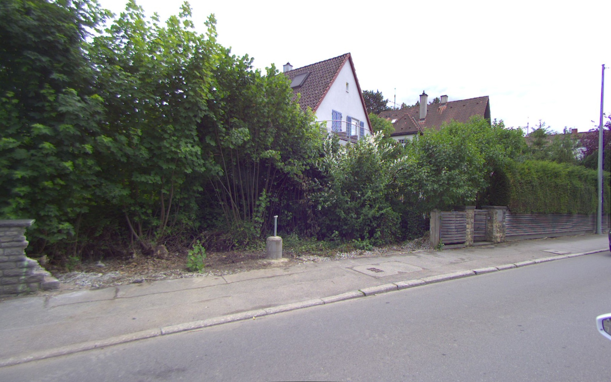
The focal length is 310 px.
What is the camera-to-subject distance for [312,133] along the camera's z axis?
11153 millimetres

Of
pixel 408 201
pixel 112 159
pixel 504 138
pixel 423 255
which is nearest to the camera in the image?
pixel 112 159

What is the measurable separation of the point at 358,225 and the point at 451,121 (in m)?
6.20

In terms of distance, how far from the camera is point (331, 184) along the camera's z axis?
11345mm

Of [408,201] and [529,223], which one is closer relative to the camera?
[408,201]

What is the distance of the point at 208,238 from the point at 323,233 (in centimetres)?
370

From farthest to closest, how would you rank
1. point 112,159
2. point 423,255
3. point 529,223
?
point 529,223
point 423,255
point 112,159

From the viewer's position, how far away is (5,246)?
4237 mm

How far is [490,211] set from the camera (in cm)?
1094

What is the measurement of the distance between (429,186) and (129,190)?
7.89 metres

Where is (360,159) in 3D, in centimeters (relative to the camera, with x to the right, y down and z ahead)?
(158, -98, 942)

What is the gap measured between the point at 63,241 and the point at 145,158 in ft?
7.45

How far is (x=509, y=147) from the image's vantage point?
1170 centimetres

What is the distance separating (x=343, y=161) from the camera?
9858 mm

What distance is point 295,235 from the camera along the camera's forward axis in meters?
10.3

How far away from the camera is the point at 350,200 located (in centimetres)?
943

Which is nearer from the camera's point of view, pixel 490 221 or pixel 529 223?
pixel 490 221

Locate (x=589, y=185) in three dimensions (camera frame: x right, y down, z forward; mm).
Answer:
(14080, -382, 15667)

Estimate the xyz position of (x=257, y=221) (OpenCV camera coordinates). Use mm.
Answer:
(-1407, 766, 8849)

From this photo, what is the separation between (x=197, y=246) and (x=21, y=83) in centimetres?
484

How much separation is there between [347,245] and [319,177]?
9.15ft

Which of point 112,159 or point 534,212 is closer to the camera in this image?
point 112,159

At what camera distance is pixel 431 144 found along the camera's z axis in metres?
9.71
